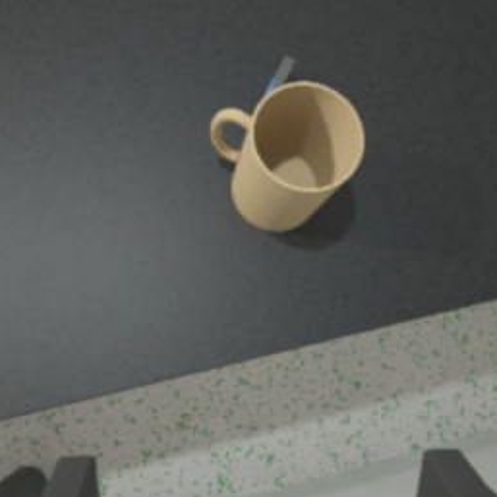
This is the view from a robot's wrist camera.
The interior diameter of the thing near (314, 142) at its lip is 9.0 cm.
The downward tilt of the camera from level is 73°.
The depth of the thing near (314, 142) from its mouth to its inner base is 11.7 cm.
